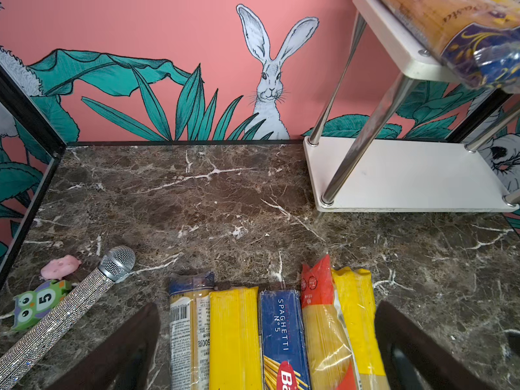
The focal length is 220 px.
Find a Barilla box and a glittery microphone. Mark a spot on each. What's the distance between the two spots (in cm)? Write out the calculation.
Barilla box: at (285, 366), depth ≈ 32.7 cm
Glittery microphone: at (28, 351), depth ≈ 30.0 cm
Gap in the image plane ≈ 35.8 cm
Depth gap = 32.7 - 30.0 = 2.7 cm
Distance = √(gap in the image plane² + depth gap²) = √(35.8² + 2.7²) = 35.9 cm
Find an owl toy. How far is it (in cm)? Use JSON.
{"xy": [36, 302], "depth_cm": 34.5}
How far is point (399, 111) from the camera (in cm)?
65.7
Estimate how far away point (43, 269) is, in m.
0.36
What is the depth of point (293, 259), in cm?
45.3
